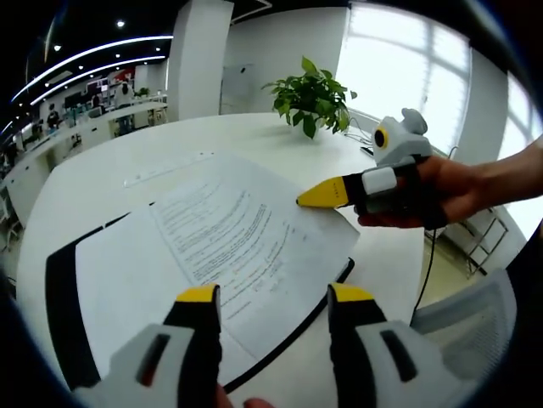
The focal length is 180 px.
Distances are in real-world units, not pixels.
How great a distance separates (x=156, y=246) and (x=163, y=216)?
0.213 ft

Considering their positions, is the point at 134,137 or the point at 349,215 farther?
the point at 134,137

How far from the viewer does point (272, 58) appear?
2.18 metres

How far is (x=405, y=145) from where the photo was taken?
0.494 feet

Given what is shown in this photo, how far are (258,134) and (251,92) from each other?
101.72 inches

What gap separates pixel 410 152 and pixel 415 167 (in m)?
0.03

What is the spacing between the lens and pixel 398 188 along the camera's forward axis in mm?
147

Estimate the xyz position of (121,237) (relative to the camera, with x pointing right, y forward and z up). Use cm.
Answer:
(-24.2, 20.4, -5.3)

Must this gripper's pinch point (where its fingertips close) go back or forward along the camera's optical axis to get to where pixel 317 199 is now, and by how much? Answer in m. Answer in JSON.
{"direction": "forward", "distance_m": 0.051}

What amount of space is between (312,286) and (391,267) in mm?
162

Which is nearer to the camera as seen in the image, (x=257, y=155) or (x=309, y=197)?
(x=309, y=197)

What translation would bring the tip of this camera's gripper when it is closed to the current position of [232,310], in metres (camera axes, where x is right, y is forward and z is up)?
(-0.047, 0.048, -0.055)

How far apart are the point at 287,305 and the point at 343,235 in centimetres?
9.9

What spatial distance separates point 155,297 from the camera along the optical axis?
153 mm

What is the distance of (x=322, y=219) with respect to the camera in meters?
0.18

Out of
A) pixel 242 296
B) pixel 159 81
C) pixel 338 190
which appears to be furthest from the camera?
pixel 159 81

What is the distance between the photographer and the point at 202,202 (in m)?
0.30

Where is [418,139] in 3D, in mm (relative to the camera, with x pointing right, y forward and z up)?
(165, 144, 73)

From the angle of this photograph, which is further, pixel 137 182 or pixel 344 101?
pixel 344 101

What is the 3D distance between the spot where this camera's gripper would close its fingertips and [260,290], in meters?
0.09

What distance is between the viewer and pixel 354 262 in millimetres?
248

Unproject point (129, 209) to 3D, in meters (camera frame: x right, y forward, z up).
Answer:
(-0.278, 0.262, -0.010)

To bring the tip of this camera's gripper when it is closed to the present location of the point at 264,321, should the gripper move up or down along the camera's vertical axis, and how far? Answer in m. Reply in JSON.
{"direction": "down", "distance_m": 0.064}

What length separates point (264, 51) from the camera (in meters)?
2.19

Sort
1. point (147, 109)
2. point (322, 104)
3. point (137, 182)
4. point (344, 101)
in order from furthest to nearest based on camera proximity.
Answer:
point (147, 109), point (344, 101), point (322, 104), point (137, 182)

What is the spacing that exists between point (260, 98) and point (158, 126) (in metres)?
2.36

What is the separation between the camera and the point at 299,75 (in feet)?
6.84
